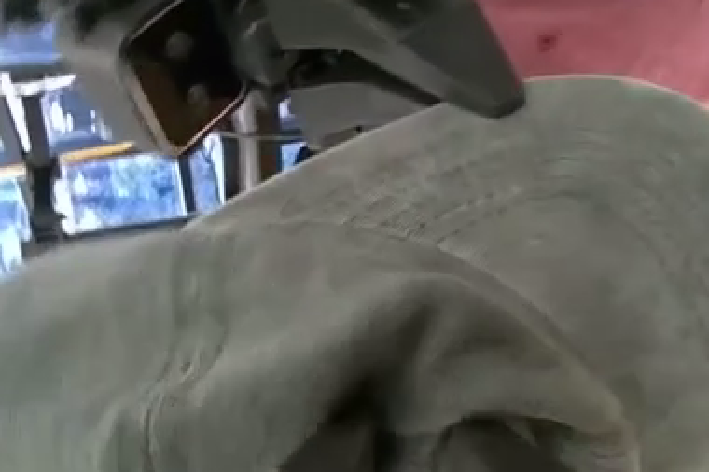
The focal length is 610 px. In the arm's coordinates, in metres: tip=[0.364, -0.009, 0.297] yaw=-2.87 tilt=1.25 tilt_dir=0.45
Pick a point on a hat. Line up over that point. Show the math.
Hat: at (588, 319)
Spot straight below the gripper: (641, 371)
Offset right in the image ≈ -0.005 m
Offset up in the image ≈ 0.011 m
Image right, in the arm's axes = (cos(yaw), sin(yaw)) = (cos(-2.87), sin(-2.87)) = (-0.963, -0.268)
Image up, in the arm's axes = (-sin(yaw), cos(yaw)) = (0.268, -0.963)
Move = offset right * image right + offset up * image up = -0.005 * (-0.963, -0.268) + 0.011 * (0.268, -0.963) = (0.008, -0.009) m
New position = tip + move = (0.364, -0.009) + (0.008, -0.009) = (0.372, -0.018) m
Length of the move = sqrt(0.008^2 + (-0.009)^2) = 0.012 m
Lined up before the move (within 0.02 m)? 0.012 < 0.02, so yes
